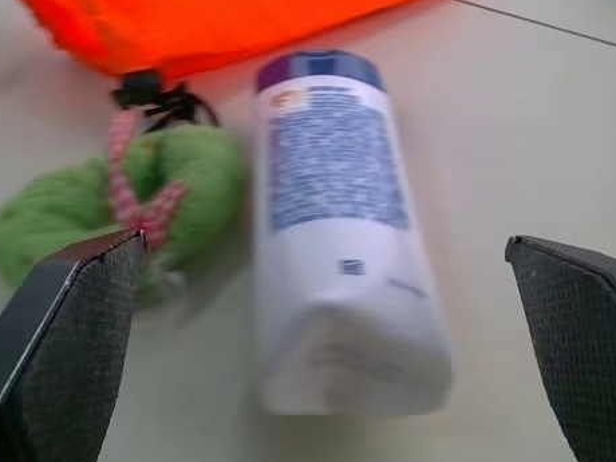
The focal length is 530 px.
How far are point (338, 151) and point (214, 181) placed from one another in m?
0.04

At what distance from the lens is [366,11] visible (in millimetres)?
252

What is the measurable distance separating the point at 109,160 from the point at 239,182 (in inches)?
1.57

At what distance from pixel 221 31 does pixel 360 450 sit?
6.54 inches

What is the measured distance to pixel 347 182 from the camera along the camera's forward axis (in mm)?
133

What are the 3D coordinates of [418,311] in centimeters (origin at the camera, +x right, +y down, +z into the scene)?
(2.3, 1.6, 11.0)

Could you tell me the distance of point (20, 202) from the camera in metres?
0.14

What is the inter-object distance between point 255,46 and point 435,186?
102 mm

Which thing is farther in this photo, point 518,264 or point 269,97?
point 269,97

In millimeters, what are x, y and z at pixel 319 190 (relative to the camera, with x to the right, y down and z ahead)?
(3, -10, 131)

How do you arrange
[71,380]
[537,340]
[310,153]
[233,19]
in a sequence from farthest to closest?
1. [233,19]
2. [310,153]
3. [537,340]
4. [71,380]

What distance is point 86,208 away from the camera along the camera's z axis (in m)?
0.15

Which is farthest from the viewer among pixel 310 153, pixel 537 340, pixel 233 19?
pixel 233 19

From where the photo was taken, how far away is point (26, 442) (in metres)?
0.06

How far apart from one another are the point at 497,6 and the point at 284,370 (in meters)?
0.23

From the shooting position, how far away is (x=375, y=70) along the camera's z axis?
18.0 cm

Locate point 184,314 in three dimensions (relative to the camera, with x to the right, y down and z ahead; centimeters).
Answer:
(-3.2, 2.2, 13.8)

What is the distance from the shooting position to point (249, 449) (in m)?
0.11

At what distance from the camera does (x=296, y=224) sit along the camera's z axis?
0.408ft

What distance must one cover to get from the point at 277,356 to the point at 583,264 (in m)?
0.06

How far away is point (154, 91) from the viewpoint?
7.31 inches

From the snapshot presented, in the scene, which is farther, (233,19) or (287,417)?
(233,19)
